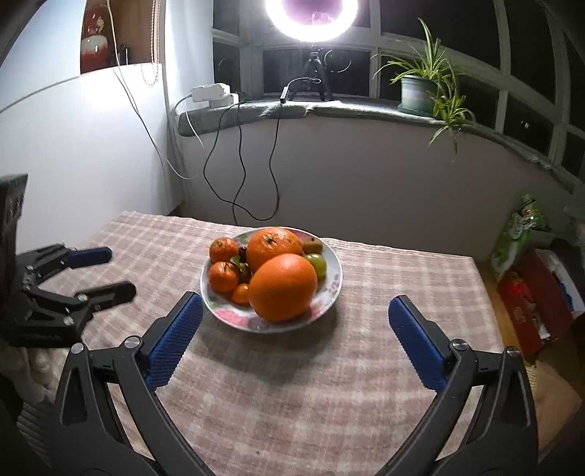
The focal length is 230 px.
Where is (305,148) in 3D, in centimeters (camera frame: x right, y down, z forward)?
(3.3, -22.2, 58.2)

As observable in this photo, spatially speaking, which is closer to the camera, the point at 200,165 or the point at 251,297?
the point at 251,297

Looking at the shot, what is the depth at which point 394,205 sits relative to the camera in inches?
24.11

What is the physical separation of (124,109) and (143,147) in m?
0.144

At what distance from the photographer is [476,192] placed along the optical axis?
0.511 meters

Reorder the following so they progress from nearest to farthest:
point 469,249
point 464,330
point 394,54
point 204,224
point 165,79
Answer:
point 464,330 < point 204,224 < point 165,79 < point 469,249 < point 394,54

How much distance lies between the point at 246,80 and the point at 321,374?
55.62 inches

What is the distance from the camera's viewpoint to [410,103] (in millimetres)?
493

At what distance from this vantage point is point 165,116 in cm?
58.9

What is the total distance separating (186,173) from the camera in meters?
0.712

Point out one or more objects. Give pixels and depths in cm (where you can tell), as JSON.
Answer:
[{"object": "green fruit", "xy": [317, 264]}, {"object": "checked tablecloth", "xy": [329, 384], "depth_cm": 18.9}, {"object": "potted plant", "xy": [420, 91], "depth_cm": 45.1}, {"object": "green bag", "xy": [516, 234]}, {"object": "ring light", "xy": [311, 18]}, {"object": "flowered white plate", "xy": [234, 318], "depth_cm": 22.6}]

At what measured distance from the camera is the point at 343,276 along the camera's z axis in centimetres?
31.1

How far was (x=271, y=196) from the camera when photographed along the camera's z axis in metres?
0.688

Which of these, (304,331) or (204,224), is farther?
(204,224)

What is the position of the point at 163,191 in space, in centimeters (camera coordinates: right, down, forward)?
(-44.1, -13.4, 67.0)

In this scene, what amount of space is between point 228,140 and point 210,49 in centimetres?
53.9

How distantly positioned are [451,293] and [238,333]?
0.994ft

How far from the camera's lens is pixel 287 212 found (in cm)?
71.5
